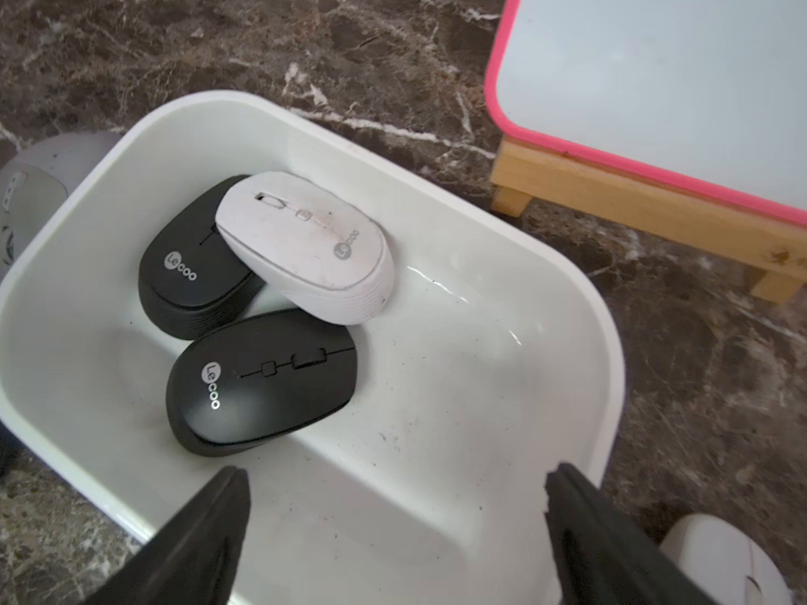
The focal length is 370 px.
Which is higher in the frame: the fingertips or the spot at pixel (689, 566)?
The fingertips

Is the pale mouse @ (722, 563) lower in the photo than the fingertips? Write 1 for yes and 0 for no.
1

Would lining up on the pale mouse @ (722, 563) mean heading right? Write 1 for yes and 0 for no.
1

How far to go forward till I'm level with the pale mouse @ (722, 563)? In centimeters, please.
~3.1 cm

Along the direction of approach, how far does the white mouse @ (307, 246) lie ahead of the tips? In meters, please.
~0.106 m

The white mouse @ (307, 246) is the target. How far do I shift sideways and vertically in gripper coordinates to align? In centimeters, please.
Left: 4.3 cm, up: 2.1 cm

